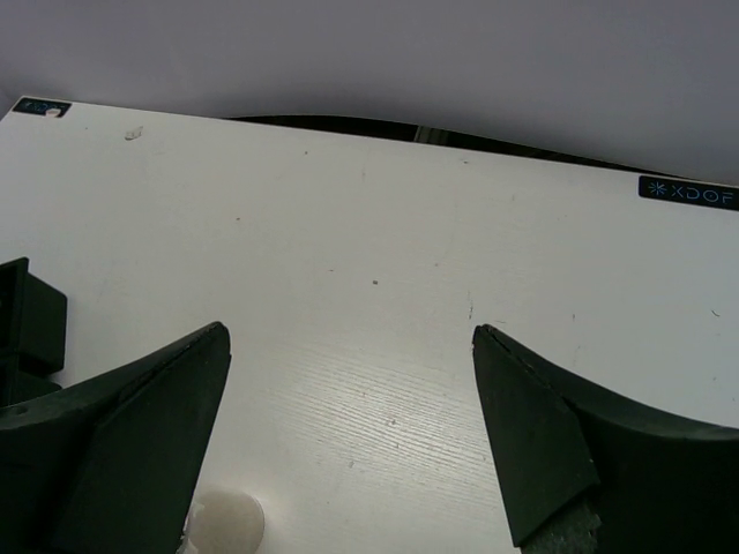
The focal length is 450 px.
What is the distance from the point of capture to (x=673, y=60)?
17.36 inches

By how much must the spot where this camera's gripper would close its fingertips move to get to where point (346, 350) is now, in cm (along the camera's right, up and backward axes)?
(-1.8, -5.5, -33.6)

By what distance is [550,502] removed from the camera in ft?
0.28

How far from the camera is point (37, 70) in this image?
716 mm

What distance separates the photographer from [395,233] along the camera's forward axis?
547 mm

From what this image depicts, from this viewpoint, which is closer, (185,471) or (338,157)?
(185,471)

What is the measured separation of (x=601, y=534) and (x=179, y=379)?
94mm

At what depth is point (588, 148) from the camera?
0.56m

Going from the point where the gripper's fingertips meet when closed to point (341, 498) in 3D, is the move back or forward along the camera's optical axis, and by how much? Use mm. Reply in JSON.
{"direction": "forward", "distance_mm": 268}

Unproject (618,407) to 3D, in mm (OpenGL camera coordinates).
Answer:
(45, -22, -81)

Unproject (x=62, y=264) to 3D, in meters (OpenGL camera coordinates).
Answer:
(-0.406, 0.025, -0.592)

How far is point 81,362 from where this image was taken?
52.0 centimetres

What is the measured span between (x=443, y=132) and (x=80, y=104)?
0.61 metres

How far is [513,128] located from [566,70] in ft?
0.34

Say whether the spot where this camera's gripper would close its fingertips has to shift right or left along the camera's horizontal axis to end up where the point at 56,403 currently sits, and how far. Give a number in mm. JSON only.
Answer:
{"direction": "left", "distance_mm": 51}

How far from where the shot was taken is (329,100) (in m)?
0.64

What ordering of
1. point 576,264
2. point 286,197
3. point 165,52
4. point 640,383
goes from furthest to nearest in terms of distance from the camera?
point 165,52 → point 286,197 → point 576,264 → point 640,383

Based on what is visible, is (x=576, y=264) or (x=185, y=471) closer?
(x=185, y=471)

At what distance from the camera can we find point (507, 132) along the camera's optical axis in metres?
0.59

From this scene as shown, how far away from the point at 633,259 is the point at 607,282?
0.04m

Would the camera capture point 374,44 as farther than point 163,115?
No

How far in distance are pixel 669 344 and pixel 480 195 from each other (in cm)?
25.9

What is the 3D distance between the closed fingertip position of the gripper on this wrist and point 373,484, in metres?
0.32

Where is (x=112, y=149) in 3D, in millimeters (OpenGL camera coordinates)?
(-393, 205, -684)

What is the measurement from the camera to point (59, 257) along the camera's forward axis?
0.60 metres

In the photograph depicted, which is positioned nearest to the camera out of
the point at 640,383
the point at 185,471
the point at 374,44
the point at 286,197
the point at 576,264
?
the point at 185,471

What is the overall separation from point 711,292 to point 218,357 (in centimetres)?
51.8
